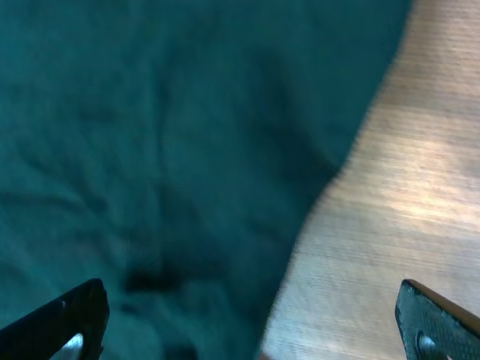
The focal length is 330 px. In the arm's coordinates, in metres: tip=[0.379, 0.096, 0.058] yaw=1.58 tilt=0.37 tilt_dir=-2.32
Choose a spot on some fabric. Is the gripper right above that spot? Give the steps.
Fabric: at (146, 125)
Going straight down, the gripper lands at: (289, 226)
Error right in the picture ≈ -0.067 m
Error up in the picture ≈ 0.047 m
Picture right, in the arm's axes = (cos(yaw), sin(yaw)) = (cos(1.58), sin(1.58)) = (-0.009, 1.000)
Picture up, in the arm's axes = (-sin(yaw), cos(yaw)) = (-1.000, -0.009)
Move = error right × picture right + error up × picture up = -0.067 × (-0.009, 1.000) + 0.047 × (-1.000, -0.009) = (-0.046, -0.067) m
Goal = tip + move = (0.379, 0.096) + (-0.046, -0.067) = (0.333, 0.029) m
Length of the move = √((-0.046)² + (-0.067)²) = 0.081 m
Lined up (within 0.02 m)? 0.081 ≥ 0.02, so no
